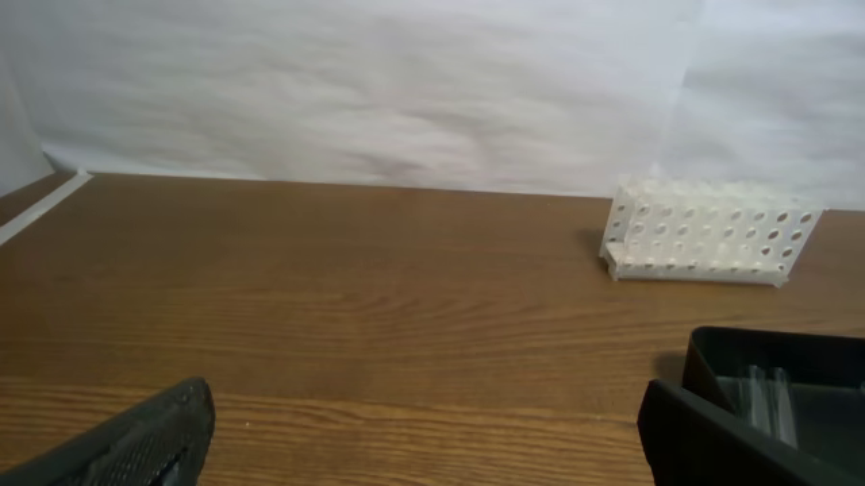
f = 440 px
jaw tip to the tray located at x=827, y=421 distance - 36 centimeters
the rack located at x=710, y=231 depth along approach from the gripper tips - 34 centimeters
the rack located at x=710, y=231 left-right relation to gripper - right
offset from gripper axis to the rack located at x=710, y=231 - right: 27 centimeters, then down: 11 centimeters
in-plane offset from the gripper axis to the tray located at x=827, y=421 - right: 27 centimeters, then down: 17 centimeters
